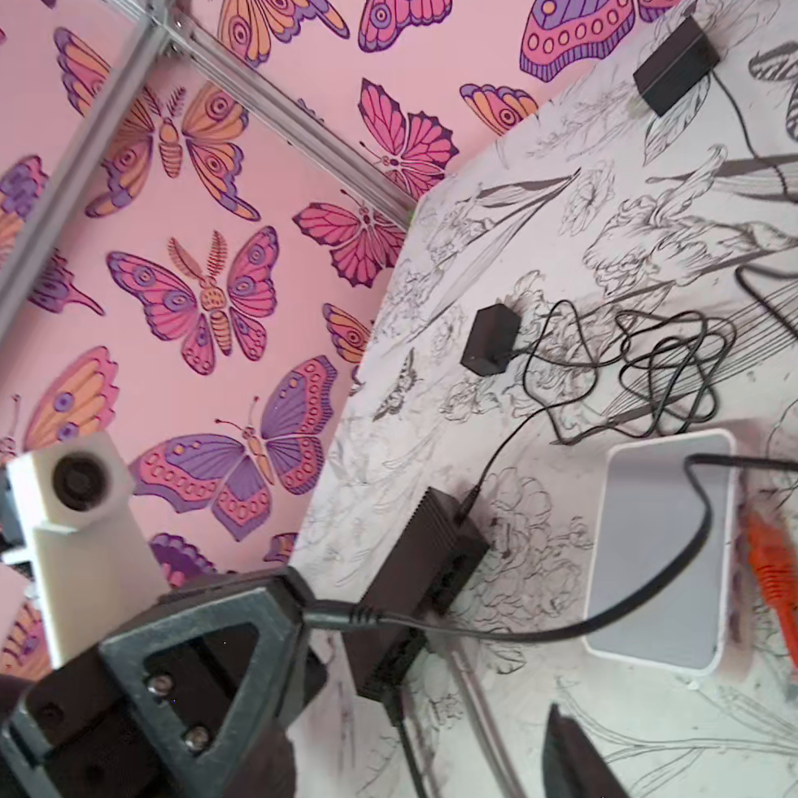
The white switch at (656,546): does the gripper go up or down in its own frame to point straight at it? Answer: Down.
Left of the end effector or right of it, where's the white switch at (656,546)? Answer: Right.
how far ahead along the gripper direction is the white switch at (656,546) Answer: Approximately 5.7 in.
